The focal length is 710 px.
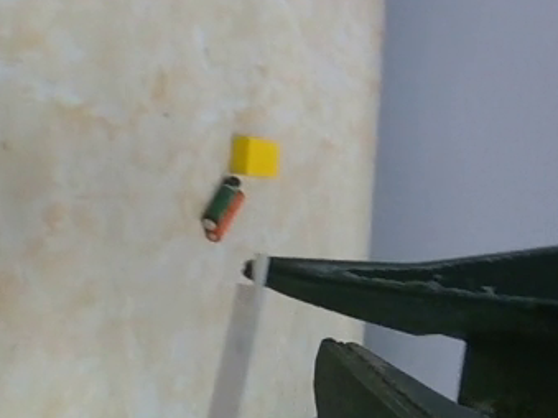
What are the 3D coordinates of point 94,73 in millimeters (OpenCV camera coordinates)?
(-90, -66, 343)

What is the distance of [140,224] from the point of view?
38.8cm

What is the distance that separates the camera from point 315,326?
25.94 inches

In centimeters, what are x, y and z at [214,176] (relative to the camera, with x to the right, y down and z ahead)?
(-4.3, -2.0, 46.4)

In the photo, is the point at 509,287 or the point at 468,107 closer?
the point at 509,287

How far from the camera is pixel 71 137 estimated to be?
32.9cm

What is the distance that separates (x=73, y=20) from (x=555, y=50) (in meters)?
0.585

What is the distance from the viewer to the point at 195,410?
45.9 cm

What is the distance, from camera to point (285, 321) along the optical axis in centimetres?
59.6

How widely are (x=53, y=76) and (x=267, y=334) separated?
30.9 cm

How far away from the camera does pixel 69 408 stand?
339mm

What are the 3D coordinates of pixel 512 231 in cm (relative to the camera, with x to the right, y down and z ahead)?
(23.7, 2.5, 80.3)

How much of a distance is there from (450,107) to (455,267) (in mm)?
667

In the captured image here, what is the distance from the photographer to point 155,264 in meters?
0.405

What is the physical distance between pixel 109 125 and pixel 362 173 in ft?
1.419

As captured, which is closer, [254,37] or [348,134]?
[254,37]

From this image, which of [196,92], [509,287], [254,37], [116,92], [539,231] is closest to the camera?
[509,287]

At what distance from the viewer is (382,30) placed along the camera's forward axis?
0.780 meters

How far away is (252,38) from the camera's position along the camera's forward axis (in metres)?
0.503

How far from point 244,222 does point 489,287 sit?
344 millimetres

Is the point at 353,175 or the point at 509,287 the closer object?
the point at 509,287

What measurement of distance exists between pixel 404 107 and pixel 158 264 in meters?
0.494

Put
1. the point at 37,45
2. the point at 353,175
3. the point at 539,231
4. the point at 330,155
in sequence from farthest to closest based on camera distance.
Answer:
1. the point at 539,231
2. the point at 353,175
3. the point at 330,155
4. the point at 37,45
